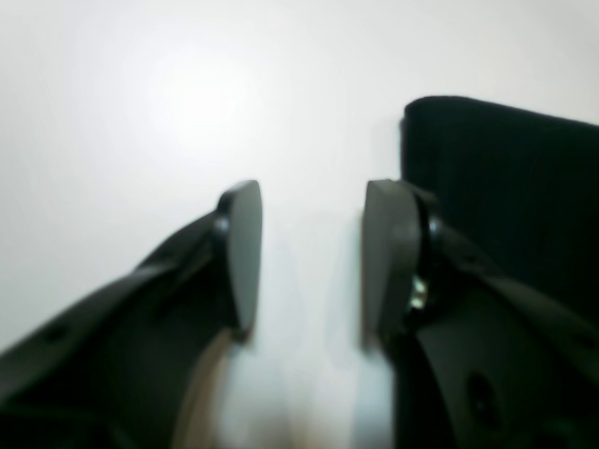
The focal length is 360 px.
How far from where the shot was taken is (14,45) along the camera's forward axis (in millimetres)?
121

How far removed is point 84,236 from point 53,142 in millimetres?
33

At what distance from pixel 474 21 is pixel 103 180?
15.7 cm

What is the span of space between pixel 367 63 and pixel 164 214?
0.308ft

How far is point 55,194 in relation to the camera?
0.12 metres

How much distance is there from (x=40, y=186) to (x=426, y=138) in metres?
0.13

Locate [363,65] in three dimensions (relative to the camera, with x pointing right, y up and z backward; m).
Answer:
(0.025, 0.061, -0.136)

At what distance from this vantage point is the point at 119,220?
120mm

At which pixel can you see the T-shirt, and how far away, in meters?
[579,233], 0.135 meters

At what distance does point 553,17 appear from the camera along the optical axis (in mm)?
149

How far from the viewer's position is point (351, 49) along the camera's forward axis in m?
0.14

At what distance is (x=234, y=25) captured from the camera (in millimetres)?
132

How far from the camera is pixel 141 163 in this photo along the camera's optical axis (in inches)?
4.83

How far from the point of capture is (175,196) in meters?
0.12

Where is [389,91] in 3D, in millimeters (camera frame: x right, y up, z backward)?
(35, 51, -136)
